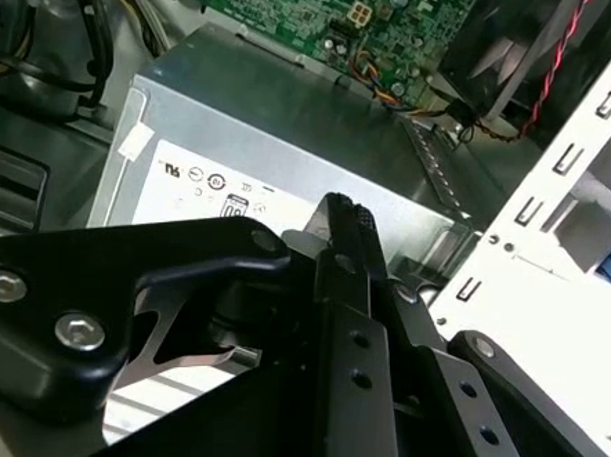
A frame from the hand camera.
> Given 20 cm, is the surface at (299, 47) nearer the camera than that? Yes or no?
no
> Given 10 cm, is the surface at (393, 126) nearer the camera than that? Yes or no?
no
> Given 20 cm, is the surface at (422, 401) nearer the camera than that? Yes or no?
yes
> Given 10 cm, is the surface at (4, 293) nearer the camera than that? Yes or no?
yes
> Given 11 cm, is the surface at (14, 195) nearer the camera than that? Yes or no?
no
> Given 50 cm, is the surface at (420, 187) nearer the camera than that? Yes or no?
yes
